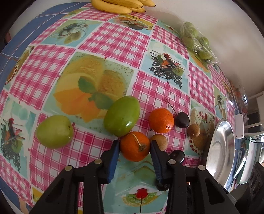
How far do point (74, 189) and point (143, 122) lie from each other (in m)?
0.123

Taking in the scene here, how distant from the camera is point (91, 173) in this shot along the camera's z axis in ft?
0.201

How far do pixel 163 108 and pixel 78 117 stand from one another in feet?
0.378

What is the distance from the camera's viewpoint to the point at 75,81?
0.127 metres

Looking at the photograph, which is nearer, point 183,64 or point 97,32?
point 97,32

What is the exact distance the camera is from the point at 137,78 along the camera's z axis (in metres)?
0.160

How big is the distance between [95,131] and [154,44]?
22.5 centimetres

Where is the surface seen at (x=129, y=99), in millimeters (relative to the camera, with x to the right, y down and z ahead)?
(-5, -19, 119)

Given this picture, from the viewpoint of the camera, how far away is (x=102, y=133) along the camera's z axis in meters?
0.127

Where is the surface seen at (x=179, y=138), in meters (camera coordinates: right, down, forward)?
(0.081, 0.040, 0.166)

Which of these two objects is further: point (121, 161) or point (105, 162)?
point (121, 161)

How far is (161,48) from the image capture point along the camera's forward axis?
19.9cm

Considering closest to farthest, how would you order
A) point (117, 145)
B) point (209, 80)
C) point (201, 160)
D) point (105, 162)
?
point (105, 162)
point (117, 145)
point (201, 160)
point (209, 80)

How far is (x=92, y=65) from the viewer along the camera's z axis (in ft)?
0.456

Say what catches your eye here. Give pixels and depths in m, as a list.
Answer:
- stem (136, 139): 0.113 m
- green mango-like fruit (122, 115): 0.108 m
- green apple (54, 131): 0.079 m

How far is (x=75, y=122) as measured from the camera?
0.388 feet

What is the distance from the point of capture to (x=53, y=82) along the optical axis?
0.375 ft

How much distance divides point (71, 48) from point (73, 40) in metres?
0.027
